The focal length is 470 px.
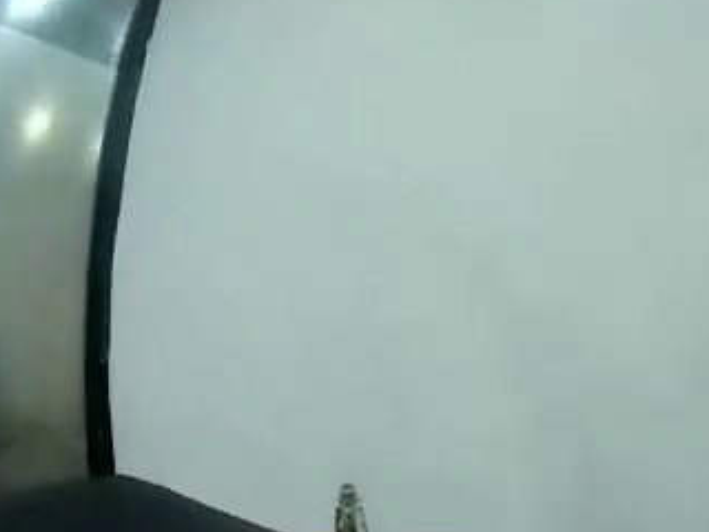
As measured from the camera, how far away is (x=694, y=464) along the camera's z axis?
39.4 cm

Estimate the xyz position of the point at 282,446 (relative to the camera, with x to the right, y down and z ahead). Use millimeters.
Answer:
(-112, 276, 680)

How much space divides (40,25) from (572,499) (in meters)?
1.37

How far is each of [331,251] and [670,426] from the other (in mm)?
506

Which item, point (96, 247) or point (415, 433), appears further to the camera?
point (96, 247)

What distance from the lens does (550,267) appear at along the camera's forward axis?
0.52 meters

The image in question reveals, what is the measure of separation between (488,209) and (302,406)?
1.263ft

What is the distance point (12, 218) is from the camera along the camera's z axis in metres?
0.80

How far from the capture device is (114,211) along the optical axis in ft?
3.27

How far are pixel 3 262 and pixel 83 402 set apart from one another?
37.2cm

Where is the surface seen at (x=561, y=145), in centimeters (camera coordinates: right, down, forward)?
(25.4, -15.5, 53.1)

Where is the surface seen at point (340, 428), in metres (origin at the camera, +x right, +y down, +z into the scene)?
(-0.021, 0.228, 0.634)

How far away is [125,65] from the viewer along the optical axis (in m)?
1.04

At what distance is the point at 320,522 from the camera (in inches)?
24.77

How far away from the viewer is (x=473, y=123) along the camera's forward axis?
0.59 m

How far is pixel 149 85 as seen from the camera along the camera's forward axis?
1.01 m

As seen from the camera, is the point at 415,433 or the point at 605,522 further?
the point at 415,433

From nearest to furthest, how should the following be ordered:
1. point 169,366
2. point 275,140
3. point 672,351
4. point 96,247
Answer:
point 672,351, point 275,140, point 169,366, point 96,247

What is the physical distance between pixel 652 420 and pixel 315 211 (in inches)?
21.18

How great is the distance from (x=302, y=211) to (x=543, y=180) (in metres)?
0.36

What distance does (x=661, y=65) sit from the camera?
1.531 ft

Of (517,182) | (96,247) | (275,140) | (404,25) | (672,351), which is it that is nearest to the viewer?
(672,351)

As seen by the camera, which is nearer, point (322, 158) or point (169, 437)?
point (322, 158)
